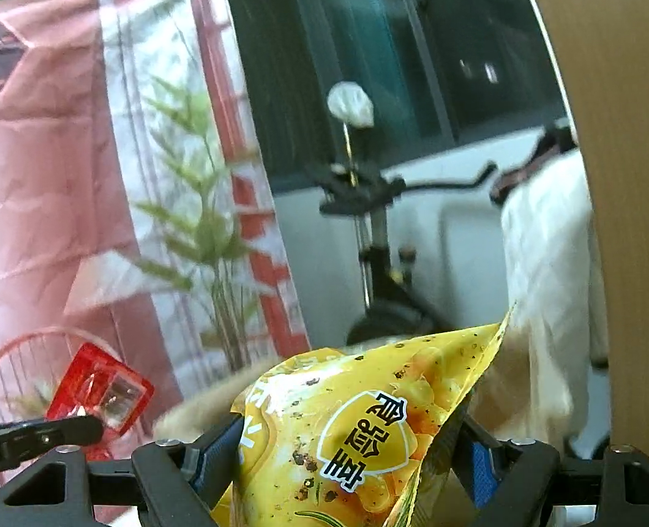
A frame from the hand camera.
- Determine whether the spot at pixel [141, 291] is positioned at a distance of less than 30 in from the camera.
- no
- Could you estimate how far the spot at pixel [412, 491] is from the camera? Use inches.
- 3.6 in
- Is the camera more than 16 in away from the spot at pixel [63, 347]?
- yes
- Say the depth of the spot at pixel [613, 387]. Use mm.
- 515 mm
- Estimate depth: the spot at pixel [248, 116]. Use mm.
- 1204 mm
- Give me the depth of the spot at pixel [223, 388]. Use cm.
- 41.8 cm
